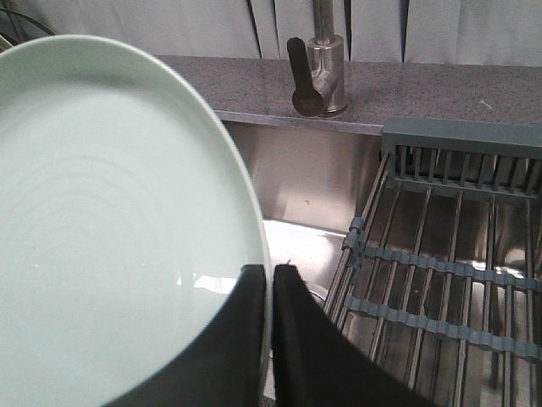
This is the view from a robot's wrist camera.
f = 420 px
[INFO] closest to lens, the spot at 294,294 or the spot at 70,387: the spot at 294,294
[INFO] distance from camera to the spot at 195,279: 16.0 centimeters
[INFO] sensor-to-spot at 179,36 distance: 77.7 centimeters
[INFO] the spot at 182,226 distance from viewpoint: 16.5 centimeters
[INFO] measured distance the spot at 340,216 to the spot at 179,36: 44.6 centimeters
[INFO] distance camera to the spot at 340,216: 63.1 centimeters
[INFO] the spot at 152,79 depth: 16.4 centimeters
